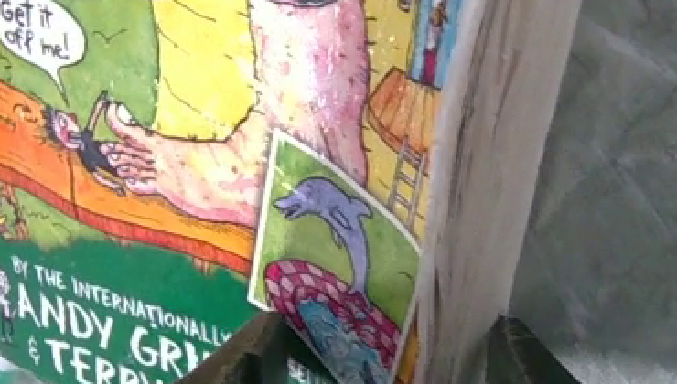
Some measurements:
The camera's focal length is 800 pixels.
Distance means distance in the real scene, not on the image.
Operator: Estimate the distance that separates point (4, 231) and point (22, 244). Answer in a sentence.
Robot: Measured in 3D, the distance from point (4, 231) to point (22, 244) is 6 mm.
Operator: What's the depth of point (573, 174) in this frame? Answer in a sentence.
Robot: Point (573, 174) is at a depth of 130 mm.
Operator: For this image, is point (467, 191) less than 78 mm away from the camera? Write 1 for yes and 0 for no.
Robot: 0
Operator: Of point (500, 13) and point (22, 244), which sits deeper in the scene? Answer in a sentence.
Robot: Of point (500, 13) and point (22, 244), the more remote from the camera is point (22, 244).
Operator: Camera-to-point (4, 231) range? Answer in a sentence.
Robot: Point (4, 231) has a depth from the camera of 185 mm.
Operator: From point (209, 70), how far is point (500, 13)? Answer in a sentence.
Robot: A straight line from point (209, 70) to point (500, 13) would be 53 mm long.
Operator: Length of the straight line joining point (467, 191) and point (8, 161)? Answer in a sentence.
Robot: As the crow flies, point (467, 191) to point (8, 161) is 106 mm.
